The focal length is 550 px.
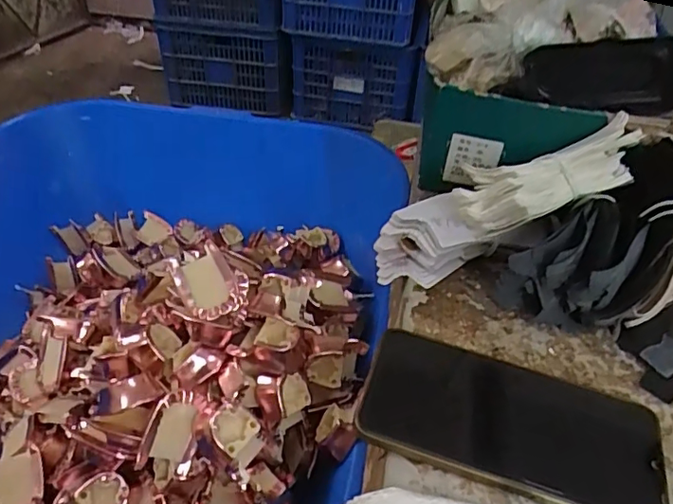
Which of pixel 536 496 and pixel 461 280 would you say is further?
pixel 461 280

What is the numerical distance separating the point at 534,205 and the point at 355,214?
564 millimetres

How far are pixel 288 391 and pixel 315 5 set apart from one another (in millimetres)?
1837

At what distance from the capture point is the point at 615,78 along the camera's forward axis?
420mm

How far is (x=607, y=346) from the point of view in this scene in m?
0.367

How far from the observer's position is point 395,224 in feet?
1.294

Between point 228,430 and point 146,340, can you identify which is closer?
point 228,430

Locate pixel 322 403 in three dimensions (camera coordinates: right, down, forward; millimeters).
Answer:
(-11, 119, 435)

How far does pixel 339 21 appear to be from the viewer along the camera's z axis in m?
2.009

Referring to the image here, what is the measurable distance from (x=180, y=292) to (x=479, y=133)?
10.31 inches

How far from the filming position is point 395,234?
0.397 m

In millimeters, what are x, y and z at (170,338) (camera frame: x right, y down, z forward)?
(-128, 67, 424)

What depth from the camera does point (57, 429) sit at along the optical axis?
45.4 cm

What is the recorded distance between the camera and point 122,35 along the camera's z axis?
2414 millimetres

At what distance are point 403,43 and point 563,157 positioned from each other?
1.739 meters

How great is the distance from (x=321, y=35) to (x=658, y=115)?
1.731 meters

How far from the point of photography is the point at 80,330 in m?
0.476

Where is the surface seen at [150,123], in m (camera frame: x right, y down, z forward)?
(-0.255, -0.176, 0.756)

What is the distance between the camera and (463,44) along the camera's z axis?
427 millimetres

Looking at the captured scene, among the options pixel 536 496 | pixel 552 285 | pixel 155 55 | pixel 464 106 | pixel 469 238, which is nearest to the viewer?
pixel 536 496

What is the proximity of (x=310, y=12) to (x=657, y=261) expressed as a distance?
185.1 centimetres

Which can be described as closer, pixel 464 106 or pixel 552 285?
pixel 552 285

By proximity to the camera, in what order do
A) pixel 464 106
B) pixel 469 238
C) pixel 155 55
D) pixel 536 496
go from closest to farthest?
pixel 536 496 → pixel 469 238 → pixel 464 106 → pixel 155 55
